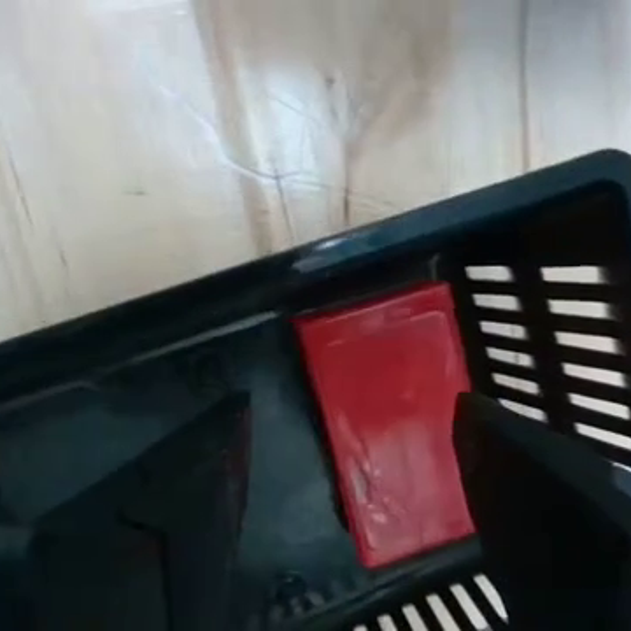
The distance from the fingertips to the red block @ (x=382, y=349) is 0.020 m.
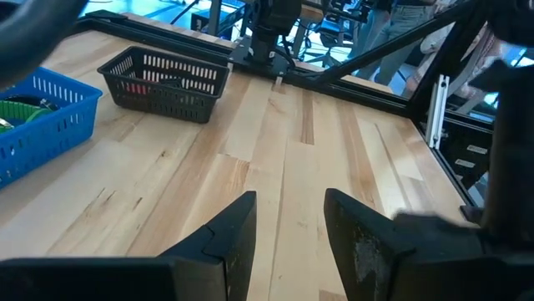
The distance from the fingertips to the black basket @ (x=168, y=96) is 0.294 m.
